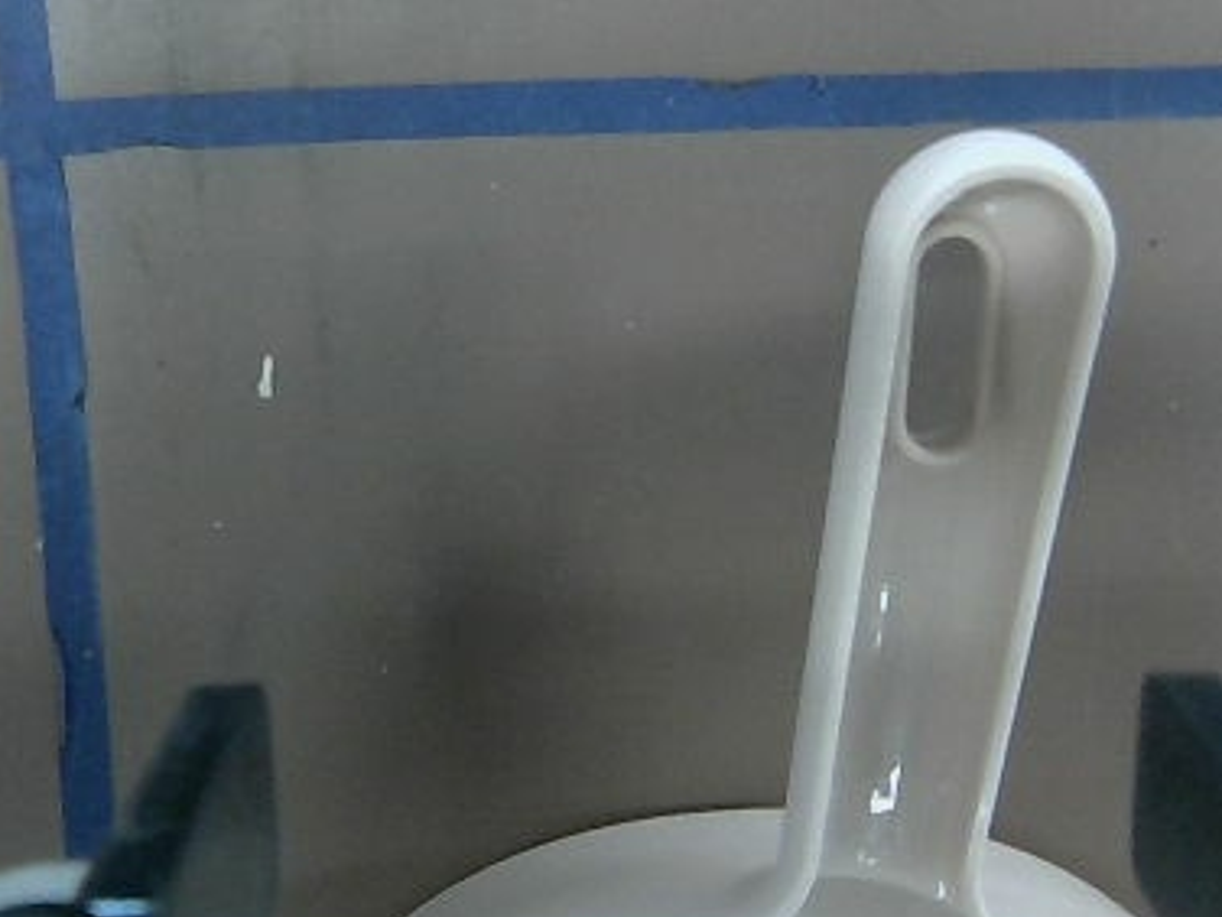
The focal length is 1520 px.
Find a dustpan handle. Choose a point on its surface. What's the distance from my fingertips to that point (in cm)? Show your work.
Where the fingertips would meet: pixel (703, 699), depth: about 15.9 cm
Dustpan handle: pixel (947, 479), depth: about 29.7 cm
Ahead = object depth - fingertip depth = 29.7 - 15.9 = 13.8 cm
Right of the fingertips: about 5.8 cm
Down from the fingertips: about -1.0 cm
Distance = sqrt(ahead^2 + right^2 + down^2) = sqrt(13.8^2 + 5.8^2 + (-1.0)^2) = 15.0 cm
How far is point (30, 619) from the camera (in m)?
0.288
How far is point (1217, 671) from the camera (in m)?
0.307
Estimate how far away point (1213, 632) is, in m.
0.306
